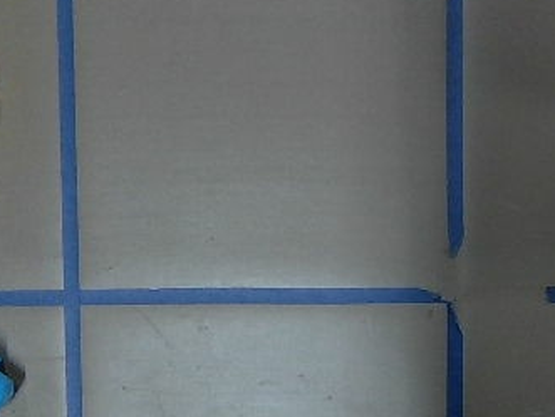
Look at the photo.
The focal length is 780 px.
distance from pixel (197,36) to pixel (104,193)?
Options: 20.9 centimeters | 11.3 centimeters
11.3 centimeters
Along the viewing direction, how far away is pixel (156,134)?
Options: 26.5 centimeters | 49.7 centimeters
49.7 centimeters
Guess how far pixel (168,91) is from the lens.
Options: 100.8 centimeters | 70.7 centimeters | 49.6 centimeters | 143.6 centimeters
49.6 centimeters
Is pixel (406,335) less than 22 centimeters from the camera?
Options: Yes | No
No
